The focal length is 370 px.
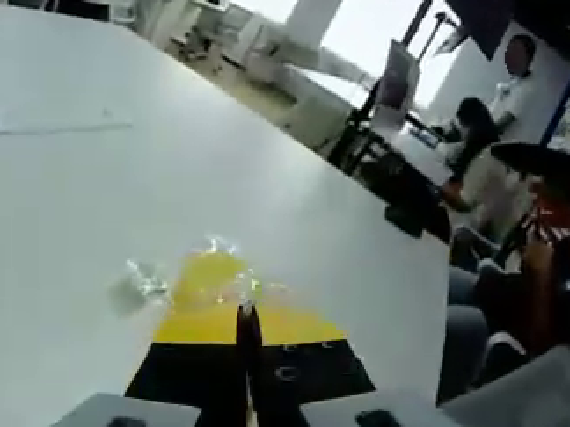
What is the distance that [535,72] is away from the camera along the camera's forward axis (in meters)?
3.721

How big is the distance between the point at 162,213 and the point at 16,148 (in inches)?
7.58

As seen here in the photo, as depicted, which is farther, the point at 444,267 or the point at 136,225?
the point at 444,267

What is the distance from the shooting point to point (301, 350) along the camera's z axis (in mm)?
84

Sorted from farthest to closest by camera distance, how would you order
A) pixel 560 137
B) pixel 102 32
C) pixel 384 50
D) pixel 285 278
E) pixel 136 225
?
pixel 384 50 → pixel 560 137 → pixel 102 32 → pixel 285 278 → pixel 136 225

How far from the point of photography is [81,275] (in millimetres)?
284

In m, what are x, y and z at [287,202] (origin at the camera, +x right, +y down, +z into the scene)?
(0.004, -0.017, 0.615)

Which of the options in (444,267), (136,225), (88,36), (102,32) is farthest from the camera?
(102,32)

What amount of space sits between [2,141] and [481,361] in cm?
123.8

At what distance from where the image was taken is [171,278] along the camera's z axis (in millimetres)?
345

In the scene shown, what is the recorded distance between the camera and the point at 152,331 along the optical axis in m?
0.285

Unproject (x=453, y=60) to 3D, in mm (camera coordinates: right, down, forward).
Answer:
(2209, -1821, 4132)

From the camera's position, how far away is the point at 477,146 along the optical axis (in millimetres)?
1881

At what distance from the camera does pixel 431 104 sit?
4.367 m

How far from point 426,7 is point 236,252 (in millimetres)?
972

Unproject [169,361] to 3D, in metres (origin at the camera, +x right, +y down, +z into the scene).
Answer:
(-0.024, 0.034, 0.075)

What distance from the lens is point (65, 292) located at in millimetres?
261

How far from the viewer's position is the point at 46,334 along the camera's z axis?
22.2 cm

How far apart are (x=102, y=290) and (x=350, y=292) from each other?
0.314 meters

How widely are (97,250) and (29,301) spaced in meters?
0.095

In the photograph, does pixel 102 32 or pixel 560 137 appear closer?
pixel 102 32

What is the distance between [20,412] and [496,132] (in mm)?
2143

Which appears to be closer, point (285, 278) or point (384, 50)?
point (285, 278)
